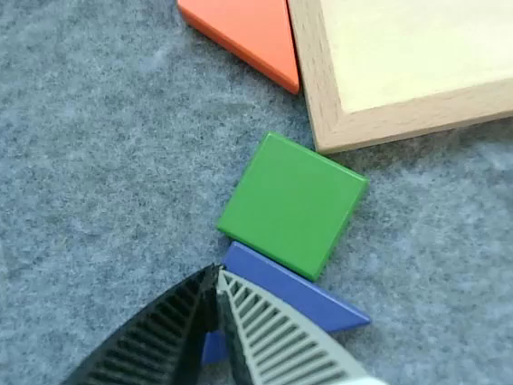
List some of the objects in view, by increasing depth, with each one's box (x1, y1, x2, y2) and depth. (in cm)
blue triangle block: [203, 242, 371, 363]; 12.1 cm
green square block: [217, 132, 368, 280]; 12.5 cm
orange block: [177, 0, 299, 93]; 13.1 cm

